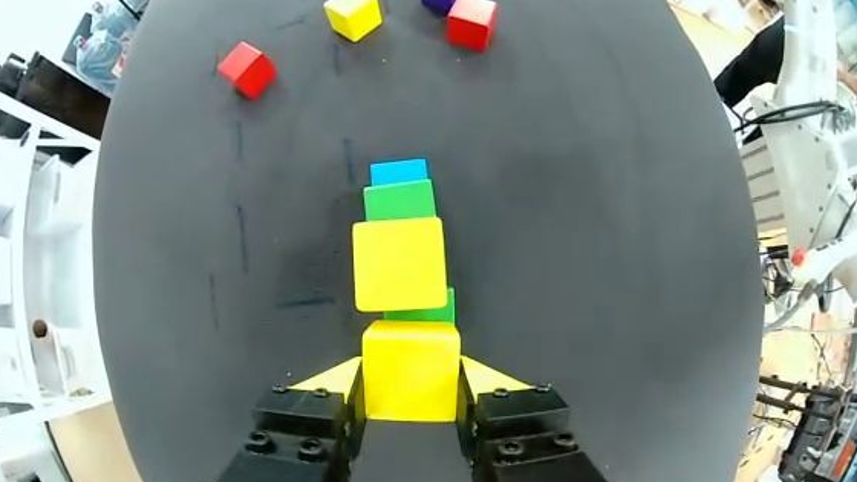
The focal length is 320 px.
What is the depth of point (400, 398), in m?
0.092
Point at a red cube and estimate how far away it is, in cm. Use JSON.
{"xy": [247, 68], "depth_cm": 18.8}
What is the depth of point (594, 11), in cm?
21.2
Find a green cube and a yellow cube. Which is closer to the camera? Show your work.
Green cube: pixel (403, 201), depth ~ 14.0 cm
Yellow cube: pixel (352, 9), depth ~ 18.7 cm
Depths: 14.0 < 18.7
Closer to the camera: green cube
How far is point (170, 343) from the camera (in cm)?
19.8
